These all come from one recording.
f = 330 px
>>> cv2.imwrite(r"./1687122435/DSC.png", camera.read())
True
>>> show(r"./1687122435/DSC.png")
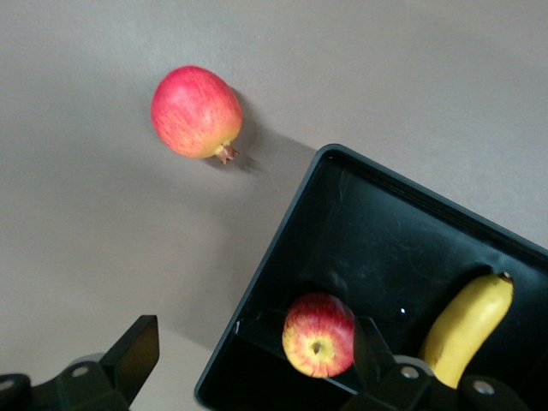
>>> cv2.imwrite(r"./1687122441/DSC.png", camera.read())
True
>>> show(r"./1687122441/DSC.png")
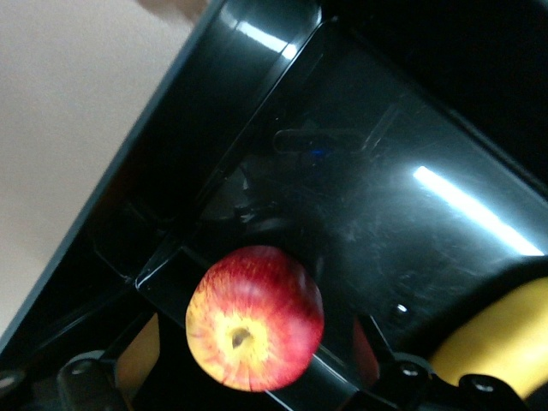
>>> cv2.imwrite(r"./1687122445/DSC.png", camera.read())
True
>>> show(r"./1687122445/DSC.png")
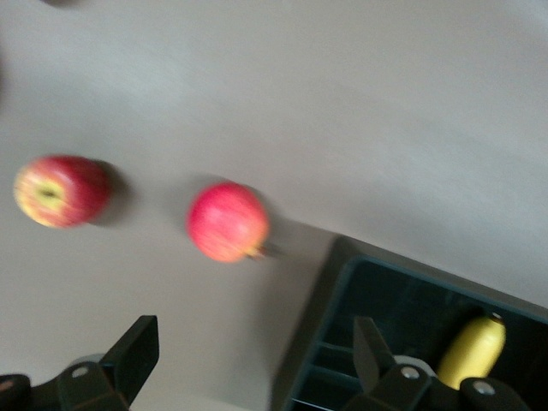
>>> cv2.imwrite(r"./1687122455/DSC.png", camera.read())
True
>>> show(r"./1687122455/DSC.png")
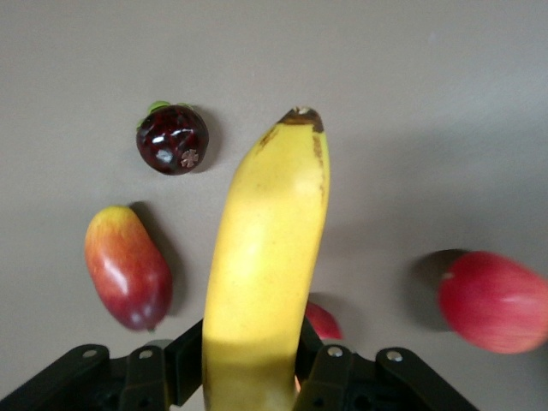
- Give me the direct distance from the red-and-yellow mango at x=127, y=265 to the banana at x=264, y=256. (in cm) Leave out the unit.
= 22.8
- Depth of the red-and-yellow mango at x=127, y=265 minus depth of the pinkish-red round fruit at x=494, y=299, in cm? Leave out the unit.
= 5.2
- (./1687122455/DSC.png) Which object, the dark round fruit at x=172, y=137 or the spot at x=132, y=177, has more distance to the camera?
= spot at x=132, y=177
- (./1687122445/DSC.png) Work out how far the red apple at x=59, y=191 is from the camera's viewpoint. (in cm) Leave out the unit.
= 30.1
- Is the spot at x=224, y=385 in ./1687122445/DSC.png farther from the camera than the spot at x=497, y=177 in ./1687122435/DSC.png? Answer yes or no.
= Yes
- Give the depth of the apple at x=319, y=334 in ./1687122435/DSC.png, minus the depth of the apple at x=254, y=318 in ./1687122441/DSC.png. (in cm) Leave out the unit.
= 13.6
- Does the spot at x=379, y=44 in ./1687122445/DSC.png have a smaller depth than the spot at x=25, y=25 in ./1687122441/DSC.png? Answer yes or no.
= No
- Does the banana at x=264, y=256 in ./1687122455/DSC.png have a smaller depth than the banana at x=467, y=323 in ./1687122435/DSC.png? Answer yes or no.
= Yes
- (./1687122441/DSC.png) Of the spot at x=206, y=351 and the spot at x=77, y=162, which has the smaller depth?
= spot at x=206, y=351
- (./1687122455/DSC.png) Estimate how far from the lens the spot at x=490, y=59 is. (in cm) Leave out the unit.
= 27.8
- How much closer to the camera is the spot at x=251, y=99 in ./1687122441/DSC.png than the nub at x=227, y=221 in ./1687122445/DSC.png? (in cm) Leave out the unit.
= 10.7
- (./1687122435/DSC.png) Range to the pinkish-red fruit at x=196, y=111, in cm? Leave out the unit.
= 26.2
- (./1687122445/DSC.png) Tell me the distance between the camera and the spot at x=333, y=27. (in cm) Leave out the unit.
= 33.6
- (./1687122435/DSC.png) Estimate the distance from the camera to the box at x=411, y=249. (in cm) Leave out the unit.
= 33.6
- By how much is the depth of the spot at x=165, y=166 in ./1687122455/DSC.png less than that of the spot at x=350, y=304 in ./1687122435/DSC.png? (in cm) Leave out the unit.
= 7.2
